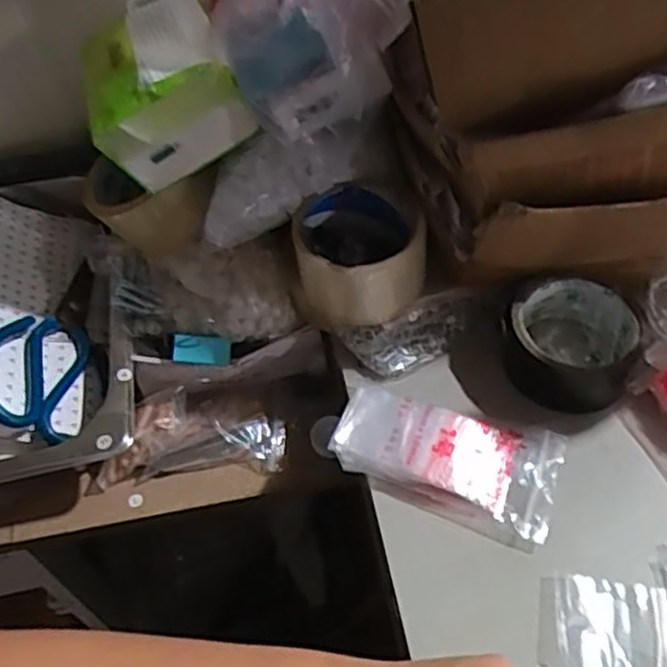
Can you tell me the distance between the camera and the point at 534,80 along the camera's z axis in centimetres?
38.0

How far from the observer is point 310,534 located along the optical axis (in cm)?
81.9

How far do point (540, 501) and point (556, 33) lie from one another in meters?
0.27

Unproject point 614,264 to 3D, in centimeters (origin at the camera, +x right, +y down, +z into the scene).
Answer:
(20.7, -5.1, 48.5)

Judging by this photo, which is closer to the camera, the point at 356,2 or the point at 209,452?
the point at 356,2

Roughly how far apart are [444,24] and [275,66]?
12.7 cm

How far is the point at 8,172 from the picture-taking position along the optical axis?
65.5cm

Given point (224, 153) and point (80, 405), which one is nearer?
point (224, 153)

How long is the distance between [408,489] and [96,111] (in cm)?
31.8

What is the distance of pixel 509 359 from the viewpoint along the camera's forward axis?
0.47 meters

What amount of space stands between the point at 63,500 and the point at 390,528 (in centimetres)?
26.1

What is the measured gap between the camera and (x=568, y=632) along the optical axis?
1.207ft

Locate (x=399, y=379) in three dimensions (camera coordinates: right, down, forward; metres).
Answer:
(0.048, 0.033, 0.488)

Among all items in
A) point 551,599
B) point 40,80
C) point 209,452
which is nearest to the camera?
point 551,599

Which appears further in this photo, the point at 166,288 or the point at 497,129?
the point at 166,288

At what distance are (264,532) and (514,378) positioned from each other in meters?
0.45

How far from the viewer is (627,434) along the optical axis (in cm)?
44.9

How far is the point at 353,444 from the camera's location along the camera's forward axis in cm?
44.8

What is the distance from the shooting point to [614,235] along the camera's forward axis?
442 millimetres

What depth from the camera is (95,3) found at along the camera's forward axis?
1.848 feet

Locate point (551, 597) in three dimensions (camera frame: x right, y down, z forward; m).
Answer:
(0.123, 0.148, 0.383)

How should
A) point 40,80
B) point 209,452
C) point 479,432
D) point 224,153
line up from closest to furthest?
point 479,432
point 224,153
point 209,452
point 40,80

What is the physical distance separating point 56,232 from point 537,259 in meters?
0.47
